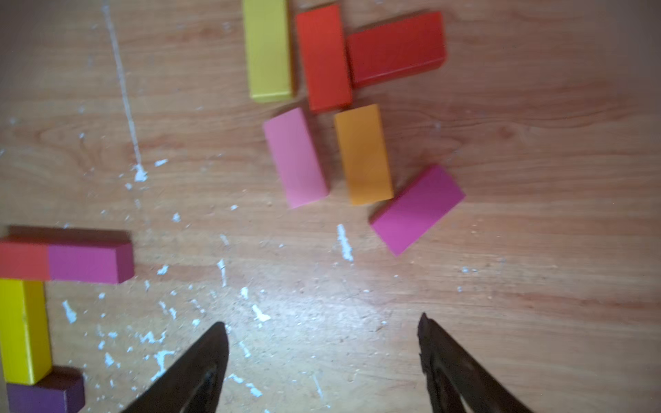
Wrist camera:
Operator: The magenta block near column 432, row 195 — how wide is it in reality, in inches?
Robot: 1.2 inches
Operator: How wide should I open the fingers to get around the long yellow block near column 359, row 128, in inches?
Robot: 1.2 inches
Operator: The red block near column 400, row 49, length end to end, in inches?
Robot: 2.4 inches
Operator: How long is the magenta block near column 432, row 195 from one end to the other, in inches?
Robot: 2.4 inches
